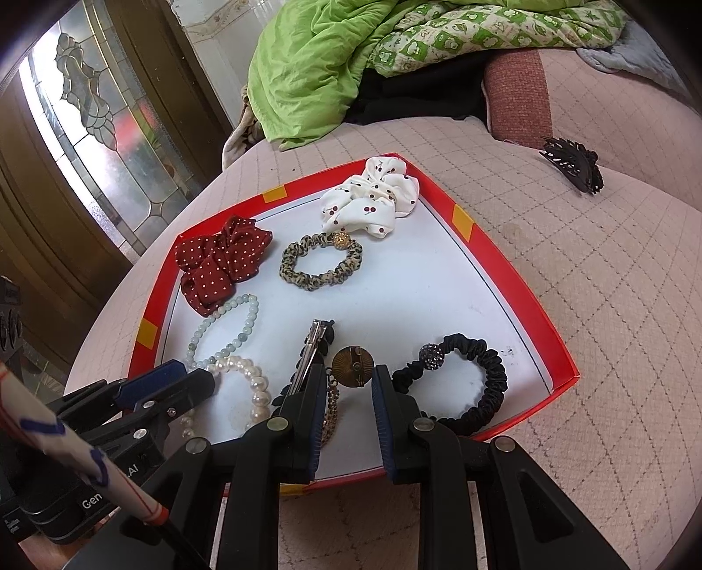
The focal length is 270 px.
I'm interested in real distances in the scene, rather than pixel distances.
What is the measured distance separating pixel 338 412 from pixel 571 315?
0.153 meters

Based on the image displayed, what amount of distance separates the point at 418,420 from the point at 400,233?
0.498ft

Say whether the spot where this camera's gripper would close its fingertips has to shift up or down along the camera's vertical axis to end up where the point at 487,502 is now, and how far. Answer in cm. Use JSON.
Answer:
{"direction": "down", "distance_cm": 2.2}

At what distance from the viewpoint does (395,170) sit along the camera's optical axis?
0.701 ft

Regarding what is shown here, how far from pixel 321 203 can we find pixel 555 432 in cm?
23.6

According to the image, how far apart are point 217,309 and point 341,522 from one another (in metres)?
0.172

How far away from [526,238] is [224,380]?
0.796 feet

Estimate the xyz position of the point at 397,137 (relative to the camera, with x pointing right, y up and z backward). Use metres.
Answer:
(0.072, 0.236, -0.326)

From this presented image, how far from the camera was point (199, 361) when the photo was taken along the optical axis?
6.82 inches

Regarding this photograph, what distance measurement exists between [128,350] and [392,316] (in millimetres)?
278

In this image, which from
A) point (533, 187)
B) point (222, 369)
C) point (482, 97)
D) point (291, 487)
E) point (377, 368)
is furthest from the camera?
point (482, 97)

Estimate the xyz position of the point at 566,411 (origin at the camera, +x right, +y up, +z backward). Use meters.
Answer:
(0.114, -0.056, -0.096)

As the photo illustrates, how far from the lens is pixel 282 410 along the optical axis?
0.294 ft

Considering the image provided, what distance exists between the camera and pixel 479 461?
6.4 cm

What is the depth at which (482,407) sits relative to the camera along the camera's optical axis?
4.23 inches

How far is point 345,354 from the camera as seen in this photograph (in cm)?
12.8

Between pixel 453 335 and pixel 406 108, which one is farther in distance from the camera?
pixel 406 108

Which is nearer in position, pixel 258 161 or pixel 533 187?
pixel 533 187

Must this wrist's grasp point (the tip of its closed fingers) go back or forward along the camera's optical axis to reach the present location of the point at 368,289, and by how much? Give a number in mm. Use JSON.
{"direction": "forward", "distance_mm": 44}

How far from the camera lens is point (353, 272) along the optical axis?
186 mm

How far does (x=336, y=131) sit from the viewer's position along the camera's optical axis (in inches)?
15.90

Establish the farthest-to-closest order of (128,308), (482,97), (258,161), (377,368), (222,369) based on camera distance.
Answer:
(258,161) → (482,97) → (128,308) → (222,369) → (377,368)

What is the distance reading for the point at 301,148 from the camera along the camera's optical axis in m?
0.399

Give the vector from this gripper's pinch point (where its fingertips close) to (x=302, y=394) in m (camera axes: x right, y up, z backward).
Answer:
(-0.018, 0.002, 0.032)

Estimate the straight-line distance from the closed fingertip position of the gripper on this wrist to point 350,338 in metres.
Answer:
0.030

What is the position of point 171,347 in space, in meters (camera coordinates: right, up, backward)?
(-0.150, -0.038, -0.195)
